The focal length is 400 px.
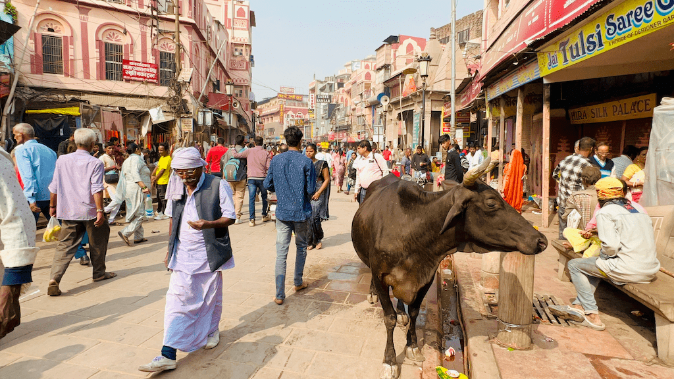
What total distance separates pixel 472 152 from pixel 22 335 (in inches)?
485

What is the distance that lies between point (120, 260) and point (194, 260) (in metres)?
3.70

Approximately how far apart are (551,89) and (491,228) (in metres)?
9.11

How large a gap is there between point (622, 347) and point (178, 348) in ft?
12.0

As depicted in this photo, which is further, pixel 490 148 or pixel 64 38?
pixel 64 38

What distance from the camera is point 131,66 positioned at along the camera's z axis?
728 inches

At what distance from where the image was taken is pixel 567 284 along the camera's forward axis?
16.2ft

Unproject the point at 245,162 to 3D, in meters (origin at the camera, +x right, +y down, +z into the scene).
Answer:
(-2.21, -0.64, 9.66)

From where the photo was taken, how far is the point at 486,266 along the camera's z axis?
501 cm

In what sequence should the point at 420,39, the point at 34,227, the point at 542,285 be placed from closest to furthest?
the point at 34,227, the point at 542,285, the point at 420,39

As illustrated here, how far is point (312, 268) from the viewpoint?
6012 mm

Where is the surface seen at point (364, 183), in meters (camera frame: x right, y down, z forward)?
(0.47, -0.11, 6.77)

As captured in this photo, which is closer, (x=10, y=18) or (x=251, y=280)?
(x=251, y=280)

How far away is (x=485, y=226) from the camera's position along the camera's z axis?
2848mm

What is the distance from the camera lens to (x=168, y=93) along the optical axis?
17.9m

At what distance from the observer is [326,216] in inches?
320

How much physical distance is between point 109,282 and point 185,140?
996 centimetres

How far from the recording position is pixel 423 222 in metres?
3.13

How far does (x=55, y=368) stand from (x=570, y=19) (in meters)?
7.55

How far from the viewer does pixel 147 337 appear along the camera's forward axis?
3.65 metres

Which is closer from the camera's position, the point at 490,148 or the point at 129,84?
the point at 490,148

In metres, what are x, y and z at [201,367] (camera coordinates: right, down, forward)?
(-1.08, 1.42, 3.19)

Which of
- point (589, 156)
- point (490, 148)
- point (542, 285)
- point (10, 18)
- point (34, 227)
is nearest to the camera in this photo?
point (34, 227)
